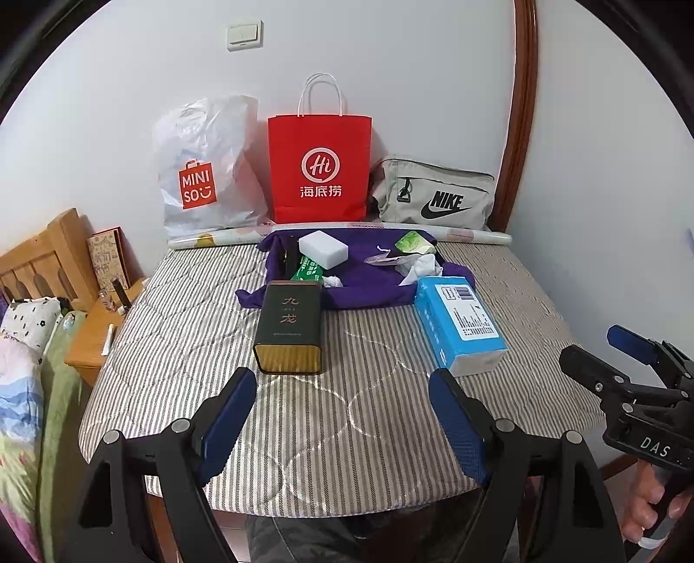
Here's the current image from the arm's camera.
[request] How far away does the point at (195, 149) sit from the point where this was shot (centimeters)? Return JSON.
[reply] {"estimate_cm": 43.0}
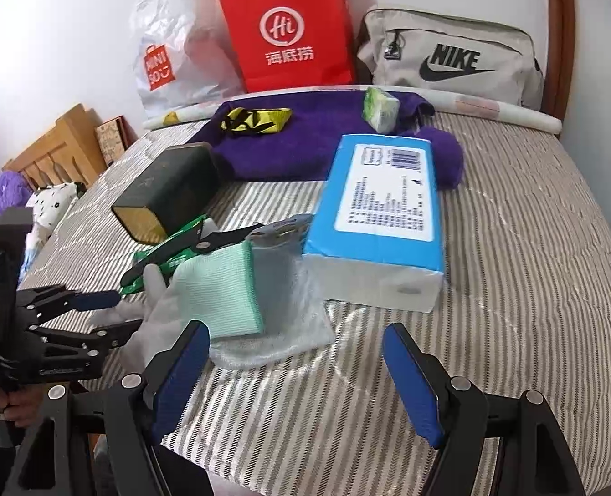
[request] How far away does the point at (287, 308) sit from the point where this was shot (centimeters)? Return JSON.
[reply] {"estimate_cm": 21.5}
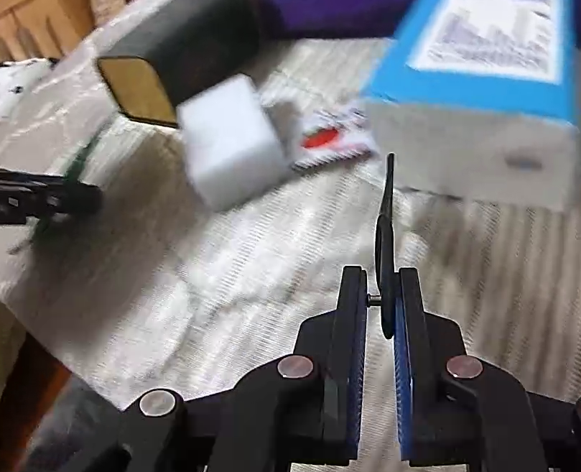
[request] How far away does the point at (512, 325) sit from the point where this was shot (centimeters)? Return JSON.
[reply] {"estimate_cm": 15.6}
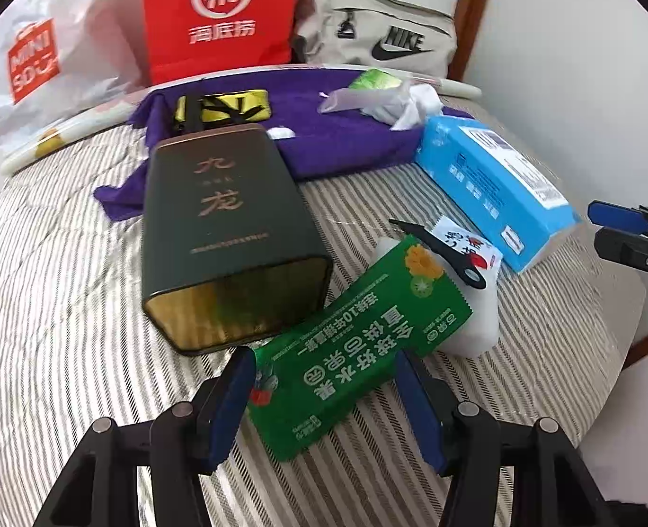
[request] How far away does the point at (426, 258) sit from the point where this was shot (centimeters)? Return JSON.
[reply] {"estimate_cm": 14.7}
